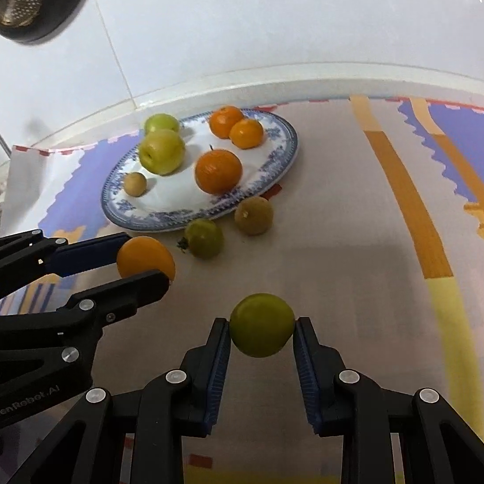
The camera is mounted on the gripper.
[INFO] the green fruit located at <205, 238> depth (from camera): 18 centimetres
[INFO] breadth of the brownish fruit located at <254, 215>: 3 centimetres
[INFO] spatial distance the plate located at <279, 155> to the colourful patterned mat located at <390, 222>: 12 centimetres
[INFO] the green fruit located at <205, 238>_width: 3 centimetres
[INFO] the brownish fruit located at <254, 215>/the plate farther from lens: the plate
